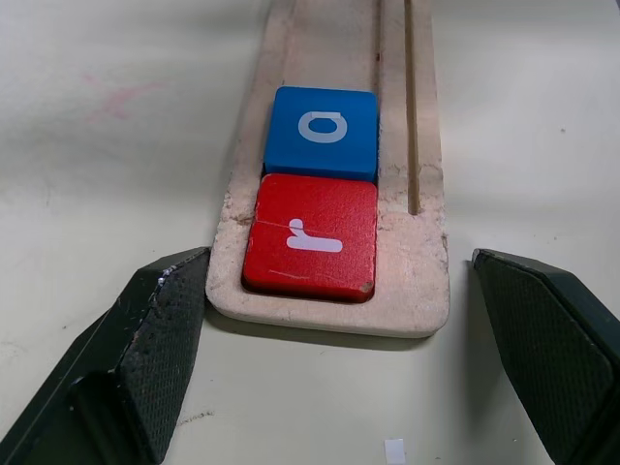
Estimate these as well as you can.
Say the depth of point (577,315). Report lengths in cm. 6.6 cm
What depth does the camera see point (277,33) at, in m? 0.142 m
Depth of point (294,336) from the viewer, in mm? 97 mm
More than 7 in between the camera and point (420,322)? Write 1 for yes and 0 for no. 0
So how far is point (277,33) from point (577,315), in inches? 5.2 in
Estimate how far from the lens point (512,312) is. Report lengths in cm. 8.2 cm
